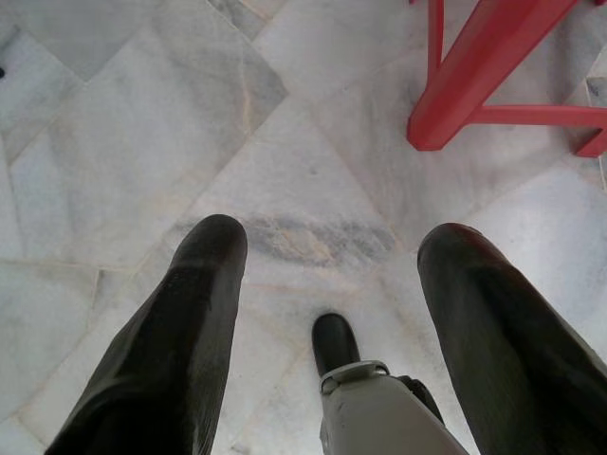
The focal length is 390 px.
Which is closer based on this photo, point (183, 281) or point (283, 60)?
point (183, 281)

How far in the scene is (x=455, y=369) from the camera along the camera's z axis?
8.3cm

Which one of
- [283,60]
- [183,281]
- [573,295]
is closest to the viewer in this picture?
[183,281]

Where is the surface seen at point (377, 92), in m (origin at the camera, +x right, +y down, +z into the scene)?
(0.128, -0.243, 0.693)

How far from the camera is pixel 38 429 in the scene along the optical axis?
0.65m

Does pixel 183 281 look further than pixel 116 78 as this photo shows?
No

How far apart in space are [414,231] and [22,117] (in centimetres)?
77.1

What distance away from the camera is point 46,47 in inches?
29.88

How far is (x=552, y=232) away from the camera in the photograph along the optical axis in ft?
2.11

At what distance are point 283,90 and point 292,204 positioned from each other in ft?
0.70

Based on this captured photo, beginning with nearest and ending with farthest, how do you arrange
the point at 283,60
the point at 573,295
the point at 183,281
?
the point at 183,281
the point at 573,295
the point at 283,60

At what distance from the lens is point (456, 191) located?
660 millimetres

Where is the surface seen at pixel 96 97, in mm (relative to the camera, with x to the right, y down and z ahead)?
(-402, -249, 733)

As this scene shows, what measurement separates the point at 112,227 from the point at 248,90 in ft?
1.15

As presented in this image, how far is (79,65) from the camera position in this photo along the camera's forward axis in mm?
746

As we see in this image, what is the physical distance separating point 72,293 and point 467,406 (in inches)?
29.78

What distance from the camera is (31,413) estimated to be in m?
0.66

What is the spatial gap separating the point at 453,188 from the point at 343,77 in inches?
11.05

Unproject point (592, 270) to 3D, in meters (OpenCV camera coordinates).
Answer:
(0.476, 0.073, 0.633)

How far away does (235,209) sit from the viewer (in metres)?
0.68

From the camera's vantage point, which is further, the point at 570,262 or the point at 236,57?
the point at 236,57

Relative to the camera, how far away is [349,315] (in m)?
0.64

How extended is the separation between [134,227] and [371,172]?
1.424ft
